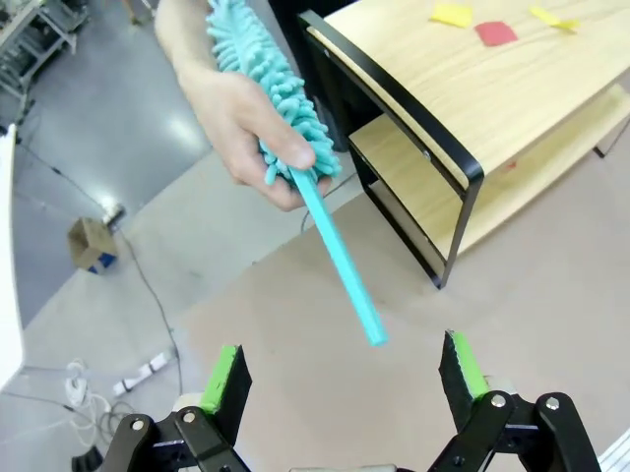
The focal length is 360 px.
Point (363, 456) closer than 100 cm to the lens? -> yes
